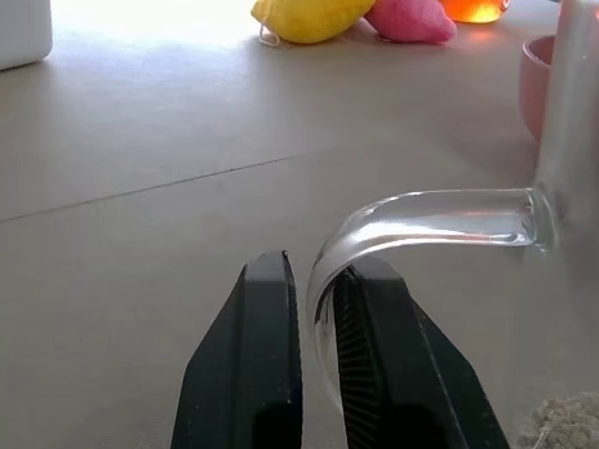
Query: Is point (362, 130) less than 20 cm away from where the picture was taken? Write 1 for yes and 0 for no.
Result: 0
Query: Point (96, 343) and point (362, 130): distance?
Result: Roughly 19.3 cm.
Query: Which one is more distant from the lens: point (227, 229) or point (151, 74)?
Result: Point (151, 74).
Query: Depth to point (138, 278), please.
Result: Roughly 16.9 cm.
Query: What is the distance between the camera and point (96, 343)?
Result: Roughly 14.3 cm.
